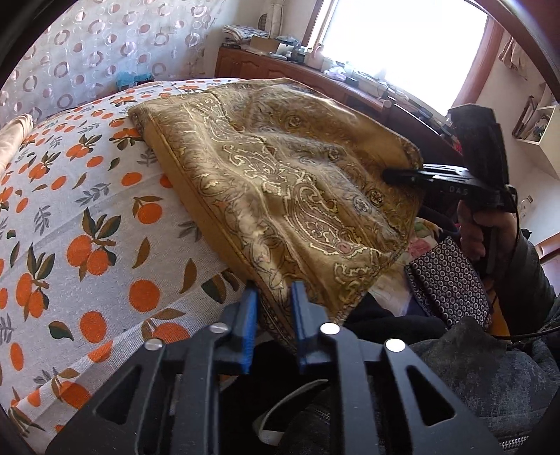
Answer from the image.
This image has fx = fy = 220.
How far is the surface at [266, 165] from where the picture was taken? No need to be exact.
16cm
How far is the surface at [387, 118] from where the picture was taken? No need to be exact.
60cm
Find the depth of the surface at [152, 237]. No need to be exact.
13cm
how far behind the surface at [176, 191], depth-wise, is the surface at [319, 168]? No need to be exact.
3cm
